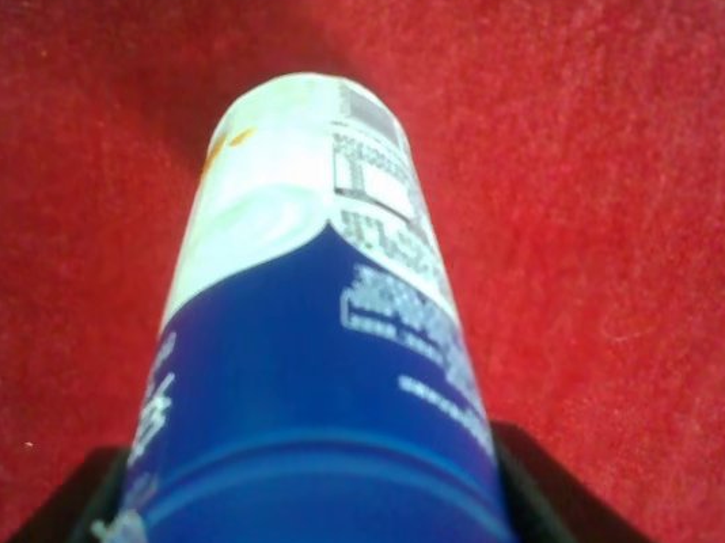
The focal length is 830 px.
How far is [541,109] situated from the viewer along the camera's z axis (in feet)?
0.72

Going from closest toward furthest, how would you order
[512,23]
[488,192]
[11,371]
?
[512,23], [488,192], [11,371]

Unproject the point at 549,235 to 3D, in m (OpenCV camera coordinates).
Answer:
(0.052, -0.010, 0.235)

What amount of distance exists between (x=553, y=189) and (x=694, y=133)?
3.8 cm

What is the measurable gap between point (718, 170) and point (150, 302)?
0.536 feet

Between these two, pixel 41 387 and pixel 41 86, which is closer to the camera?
pixel 41 86

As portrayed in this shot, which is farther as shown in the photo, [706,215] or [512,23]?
[706,215]

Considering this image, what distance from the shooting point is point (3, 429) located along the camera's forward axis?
27.1 centimetres

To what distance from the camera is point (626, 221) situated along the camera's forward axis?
23.3 cm

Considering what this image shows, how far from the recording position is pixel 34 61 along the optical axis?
0.22 meters

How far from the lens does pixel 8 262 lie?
24.3 cm

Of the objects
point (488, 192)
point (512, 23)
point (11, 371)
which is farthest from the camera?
point (11, 371)

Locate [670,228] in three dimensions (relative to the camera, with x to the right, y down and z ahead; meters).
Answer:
(0.085, -0.012, 0.234)

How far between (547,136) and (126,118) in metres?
0.11

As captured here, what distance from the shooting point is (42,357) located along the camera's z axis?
25.8cm

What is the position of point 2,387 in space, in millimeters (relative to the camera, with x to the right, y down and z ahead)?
(-114, 37, 264)

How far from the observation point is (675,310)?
9.66 inches

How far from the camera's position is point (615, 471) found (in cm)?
27.4

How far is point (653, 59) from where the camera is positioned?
0.696 ft

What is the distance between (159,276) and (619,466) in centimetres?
16.0

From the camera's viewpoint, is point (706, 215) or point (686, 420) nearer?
point (706, 215)

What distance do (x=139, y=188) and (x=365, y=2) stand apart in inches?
3.12
